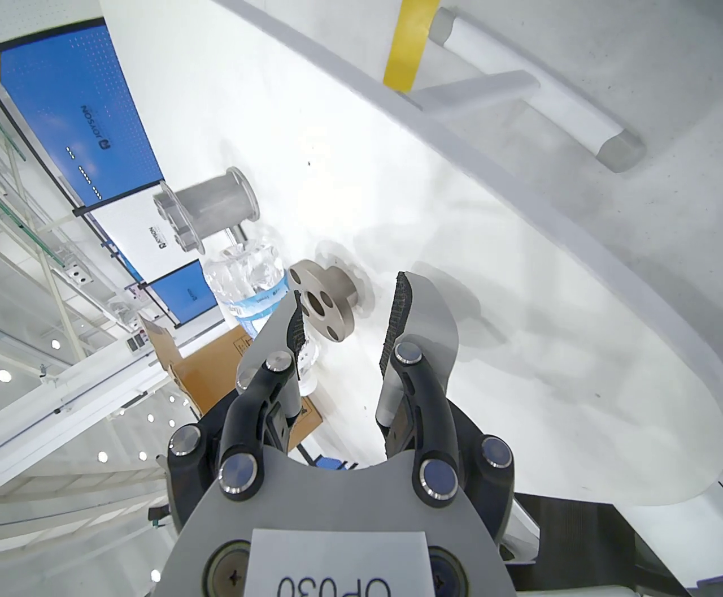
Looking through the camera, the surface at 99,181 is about 240.9 cm away.
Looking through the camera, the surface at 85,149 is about 216.1 cm away.
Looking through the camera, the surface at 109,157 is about 233.4 cm away.
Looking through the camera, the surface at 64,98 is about 182.8 cm away.
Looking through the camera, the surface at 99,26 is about 166.4 cm away.
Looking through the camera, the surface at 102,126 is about 213.8 cm away.
